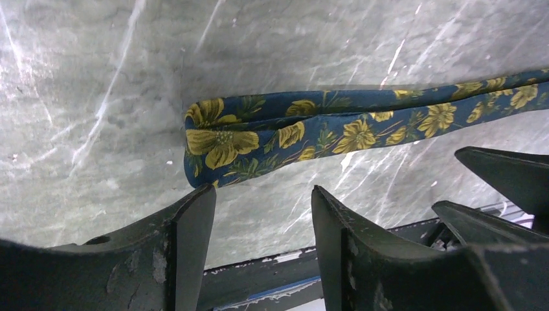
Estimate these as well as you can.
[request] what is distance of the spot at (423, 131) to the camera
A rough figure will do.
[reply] 25 centimetres
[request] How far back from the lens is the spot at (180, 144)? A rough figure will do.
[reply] 17 centimetres
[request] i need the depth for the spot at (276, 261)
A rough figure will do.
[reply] 29 centimetres
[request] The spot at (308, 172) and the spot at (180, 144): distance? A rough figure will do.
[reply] 11 centimetres
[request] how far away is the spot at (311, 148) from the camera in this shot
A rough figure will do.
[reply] 19 centimetres
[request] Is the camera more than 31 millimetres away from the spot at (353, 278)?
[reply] Yes
